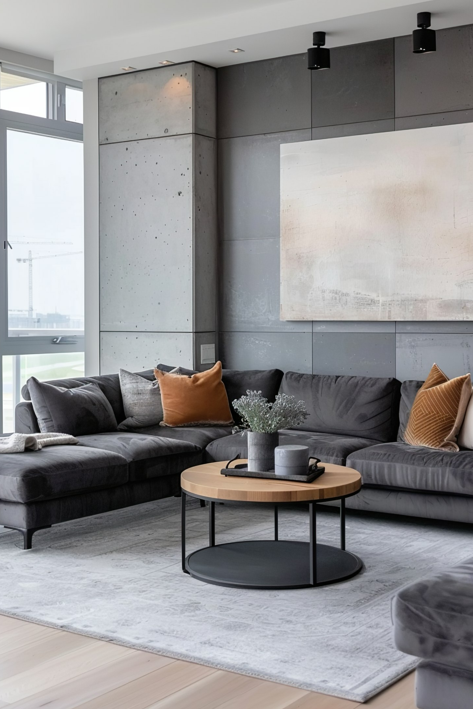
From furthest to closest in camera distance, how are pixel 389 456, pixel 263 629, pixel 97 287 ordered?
pixel 97 287, pixel 389 456, pixel 263 629

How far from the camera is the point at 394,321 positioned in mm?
5891

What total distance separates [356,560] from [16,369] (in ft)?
12.8

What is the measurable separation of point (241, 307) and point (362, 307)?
1.08 m

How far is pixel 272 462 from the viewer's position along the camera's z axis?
412 cm

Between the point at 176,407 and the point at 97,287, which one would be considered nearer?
the point at 176,407

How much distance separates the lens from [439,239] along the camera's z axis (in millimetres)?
5609

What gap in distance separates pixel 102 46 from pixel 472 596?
5414 millimetres

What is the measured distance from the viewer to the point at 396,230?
5.77m

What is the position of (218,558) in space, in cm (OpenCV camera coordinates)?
(-8, 96, 409)

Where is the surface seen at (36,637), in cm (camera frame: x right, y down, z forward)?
(-72, 103, 316)

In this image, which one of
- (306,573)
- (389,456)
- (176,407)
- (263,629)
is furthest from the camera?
(176,407)

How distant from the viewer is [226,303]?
6718mm

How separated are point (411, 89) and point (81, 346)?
11.8ft

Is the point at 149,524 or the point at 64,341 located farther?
the point at 64,341

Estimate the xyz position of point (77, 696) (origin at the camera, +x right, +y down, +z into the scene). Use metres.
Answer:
(-0.49, 1.04, 2.67)

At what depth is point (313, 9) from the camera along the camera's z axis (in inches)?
217

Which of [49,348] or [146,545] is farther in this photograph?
[49,348]

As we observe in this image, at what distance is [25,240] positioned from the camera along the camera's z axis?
23.3 ft

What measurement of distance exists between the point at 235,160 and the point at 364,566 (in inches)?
144

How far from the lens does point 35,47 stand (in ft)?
21.9

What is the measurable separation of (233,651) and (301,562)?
3.48 ft

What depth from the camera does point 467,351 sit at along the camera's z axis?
5605mm
